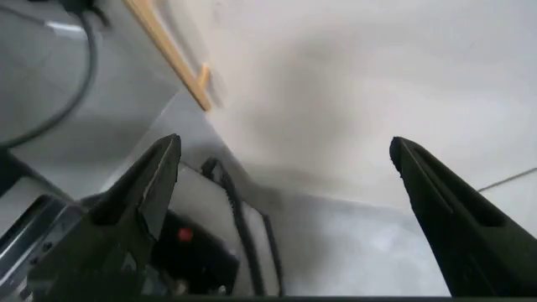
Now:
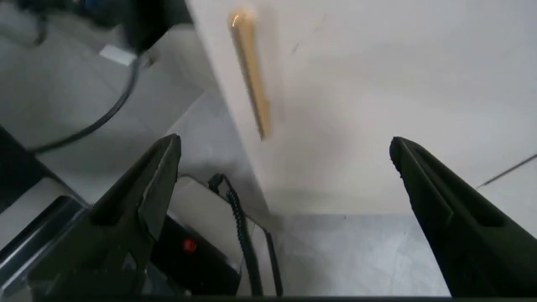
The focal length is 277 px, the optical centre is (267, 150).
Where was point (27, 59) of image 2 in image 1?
out of view
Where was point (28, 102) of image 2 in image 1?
out of view
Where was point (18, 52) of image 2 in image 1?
out of view
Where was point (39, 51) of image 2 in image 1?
out of view
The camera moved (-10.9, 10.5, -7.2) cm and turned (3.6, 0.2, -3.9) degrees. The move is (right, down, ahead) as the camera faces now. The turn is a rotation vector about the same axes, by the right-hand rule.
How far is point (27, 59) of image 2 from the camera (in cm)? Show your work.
Match in image 1: out of view, so can't triangulate
Estimated depth: about 57.1 cm
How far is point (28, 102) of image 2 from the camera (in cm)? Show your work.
Match in image 1: out of view, so can't triangulate
Estimated depth: about 61.9 cm
